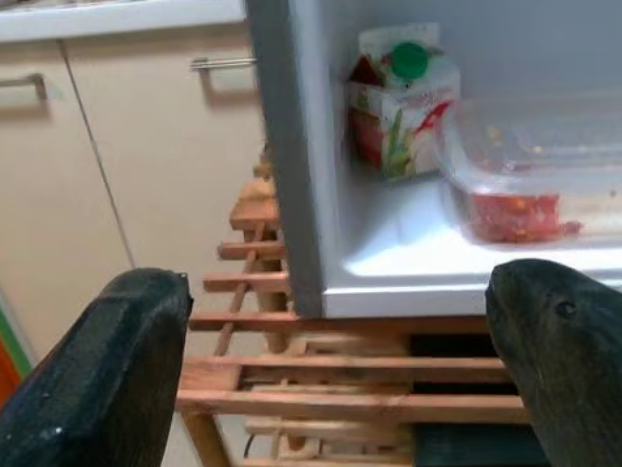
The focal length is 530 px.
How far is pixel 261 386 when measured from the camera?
0.33m

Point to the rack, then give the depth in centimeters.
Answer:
[320, 388], 32.4 centimeters

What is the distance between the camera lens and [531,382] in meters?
0.09

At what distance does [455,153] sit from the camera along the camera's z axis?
347mm

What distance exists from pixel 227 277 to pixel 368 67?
0.20m

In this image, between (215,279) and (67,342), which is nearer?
(67,342)

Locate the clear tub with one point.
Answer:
(580, 167)

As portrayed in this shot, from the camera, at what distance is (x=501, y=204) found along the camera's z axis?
13.16 inches

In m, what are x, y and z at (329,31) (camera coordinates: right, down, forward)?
(0.010, -0.111, 0.292)

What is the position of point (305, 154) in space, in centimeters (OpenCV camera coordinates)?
(-0.3, -4.4, 29.8)

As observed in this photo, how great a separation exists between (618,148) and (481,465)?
265mm

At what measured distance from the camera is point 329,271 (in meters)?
0.34

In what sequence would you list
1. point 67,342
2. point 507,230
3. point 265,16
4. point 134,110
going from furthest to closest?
1. point 134,110
2. point 507,230
3. point 265,16
4. point 67,342

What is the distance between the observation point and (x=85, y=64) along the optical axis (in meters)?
0.76

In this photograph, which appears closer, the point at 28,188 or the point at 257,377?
the point at 257,377

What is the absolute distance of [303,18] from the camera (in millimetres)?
263

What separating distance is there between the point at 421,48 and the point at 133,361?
381 mm

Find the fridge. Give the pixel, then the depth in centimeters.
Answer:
(282,129), 29.3 centimeters

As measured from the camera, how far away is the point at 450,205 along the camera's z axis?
0.39m
